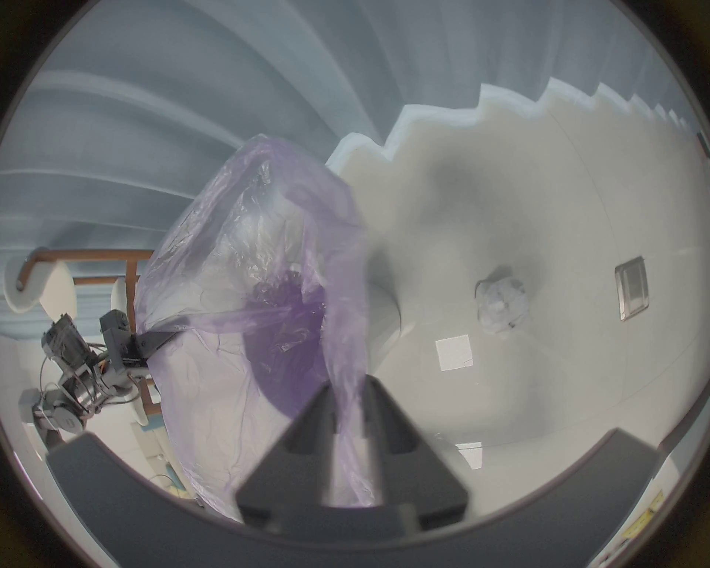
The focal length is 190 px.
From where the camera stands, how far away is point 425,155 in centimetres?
35.8

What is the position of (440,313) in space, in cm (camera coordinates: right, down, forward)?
(17.6, 5.6, 36.2)

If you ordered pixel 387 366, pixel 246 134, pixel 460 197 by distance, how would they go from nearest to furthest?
pixel 246 134 → pixel 460 197 → pixel 387 366

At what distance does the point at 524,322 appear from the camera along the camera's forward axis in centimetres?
28.3

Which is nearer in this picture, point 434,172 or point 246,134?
point 246,134

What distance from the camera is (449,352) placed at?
0.351 metres

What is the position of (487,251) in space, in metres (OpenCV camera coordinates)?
(0.256, -0.066, 0.317)

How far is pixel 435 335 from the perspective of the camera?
366 mm

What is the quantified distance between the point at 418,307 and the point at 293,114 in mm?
468

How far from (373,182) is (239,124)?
12.07 inches

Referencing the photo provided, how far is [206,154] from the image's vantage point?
0.995 ft

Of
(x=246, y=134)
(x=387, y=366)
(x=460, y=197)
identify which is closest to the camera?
(x=246, y=134)

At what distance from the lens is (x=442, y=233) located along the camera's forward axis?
1.168 feet

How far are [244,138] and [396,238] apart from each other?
1.178 feet

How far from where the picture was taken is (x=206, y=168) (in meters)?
0.323

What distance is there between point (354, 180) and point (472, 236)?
0.305 metres

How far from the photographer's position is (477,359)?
32.5 centimetres

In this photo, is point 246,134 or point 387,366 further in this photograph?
point 387,366

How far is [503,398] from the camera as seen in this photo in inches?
11.50

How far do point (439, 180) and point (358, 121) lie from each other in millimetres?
204

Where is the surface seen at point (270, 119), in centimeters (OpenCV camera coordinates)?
(-15.7, -31.0, 26.8)

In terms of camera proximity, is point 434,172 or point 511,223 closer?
point 511,223

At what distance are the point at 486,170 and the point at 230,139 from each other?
1.606 ft
